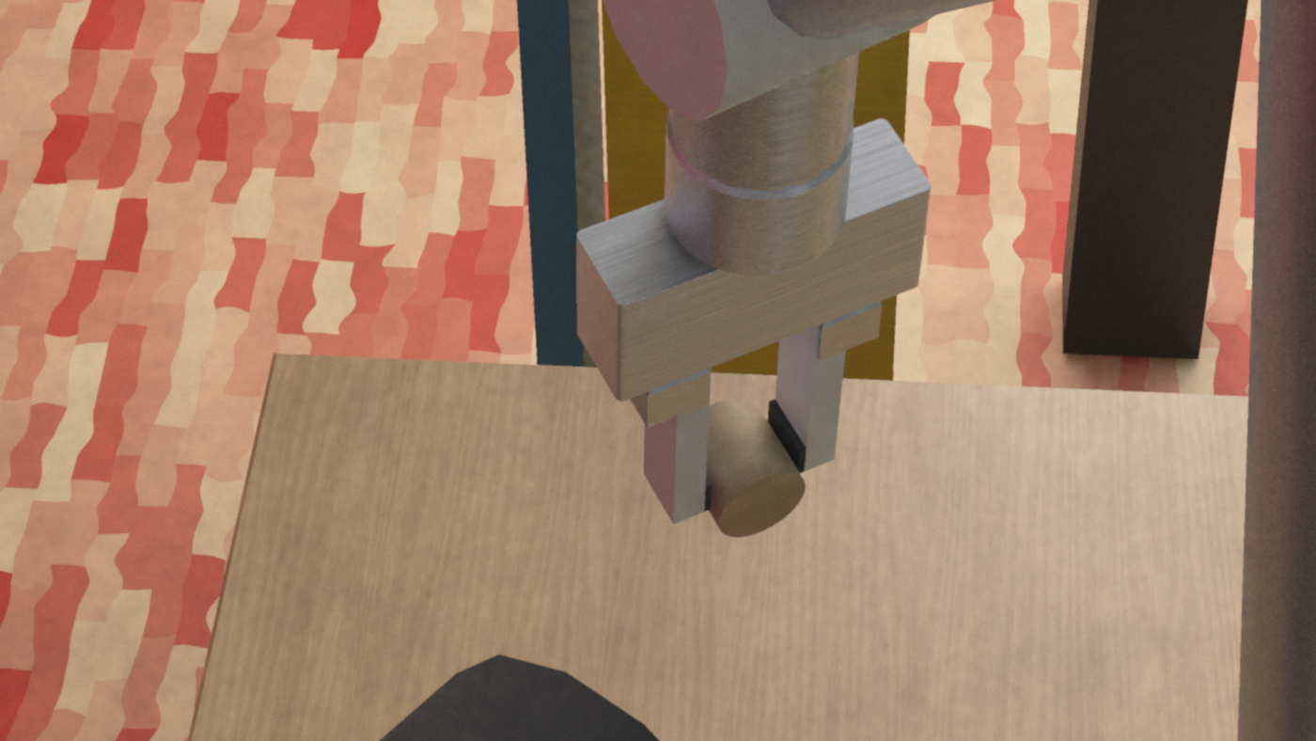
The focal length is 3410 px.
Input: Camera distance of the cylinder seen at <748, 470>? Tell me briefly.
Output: Measured from the camera, the cylinder seen at <748, 470> is 1109 millimeters away.
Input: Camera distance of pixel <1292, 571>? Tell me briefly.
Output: Measured from the camera, pixel <1292, 571> is 801 millimeters away.
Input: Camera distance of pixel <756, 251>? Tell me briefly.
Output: Measured from the camera, pixel <756, 251> is 991 millimeters away.
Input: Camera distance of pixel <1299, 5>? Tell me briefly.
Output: Measured from the camera, pixel <1299, 5> is 707 millimeters away.
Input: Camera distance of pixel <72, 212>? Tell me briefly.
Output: Measured from the camera, pixel <72, 212> is 2781 millimeters away.
